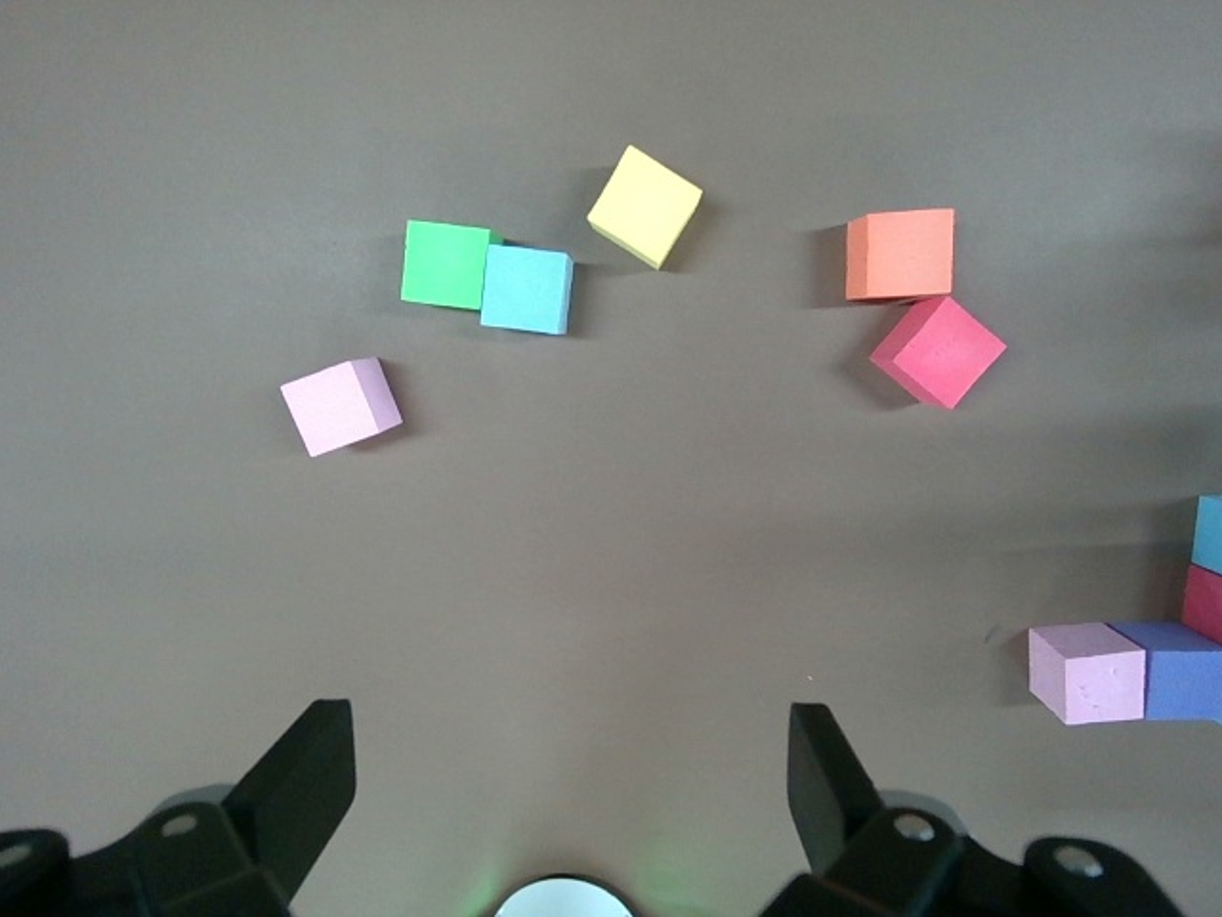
[request] Is a leftward move in the image the correct choice for getting from the orange block @ (902, 253) to the pale pink foam cube @ (340, 405)?
[reply] yes
[request] Would the left arm have the shorter reach to the red block @ (940, 348), if arms stood at the photo's left and right edges?
[reply] no
[request] Which way should the wrist camera pan, left or right, to push the pale pink foam cube @ (340, 405) out of the image soonest?
[reply] right
[request] Ranking the objects by how close they appear to the image's bottom edge, closest first, does the pale pink foam cube @ (340, 405) rank above the orange block @ (902, 253)?
[reply] yes
